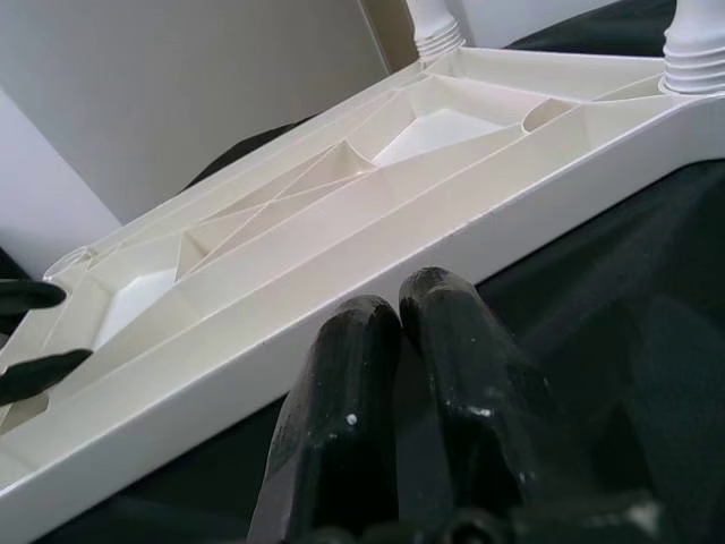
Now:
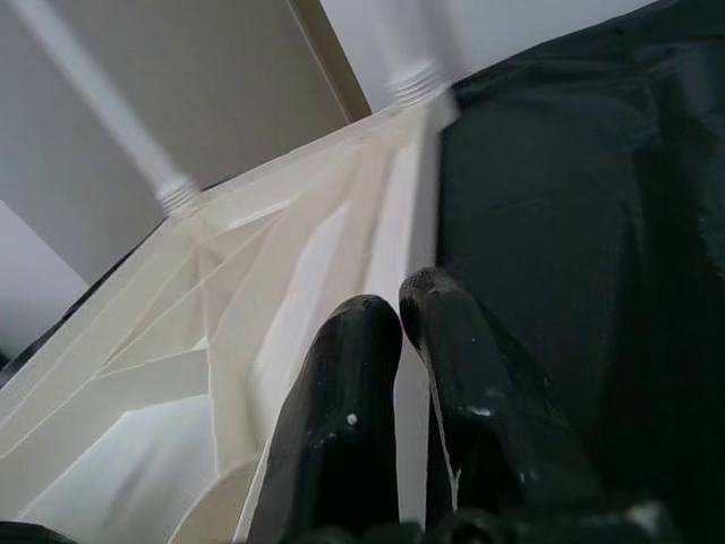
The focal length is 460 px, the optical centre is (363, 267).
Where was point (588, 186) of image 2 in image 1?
hidden
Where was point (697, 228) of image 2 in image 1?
out of view
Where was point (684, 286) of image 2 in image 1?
out of view
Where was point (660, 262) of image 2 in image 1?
out of view
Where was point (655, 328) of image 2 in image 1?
out of view
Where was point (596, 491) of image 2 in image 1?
on the gripper
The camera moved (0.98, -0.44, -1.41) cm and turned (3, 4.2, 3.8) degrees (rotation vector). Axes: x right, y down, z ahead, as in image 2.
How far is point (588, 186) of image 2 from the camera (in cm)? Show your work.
Match in image 1: hidden, so can't triangulate
Estimated depth ≈ 26.1 cm
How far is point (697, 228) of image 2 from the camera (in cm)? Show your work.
Match in image 1: out of view, so can't triangulate
Estimated depth ≈ 20.2 cm
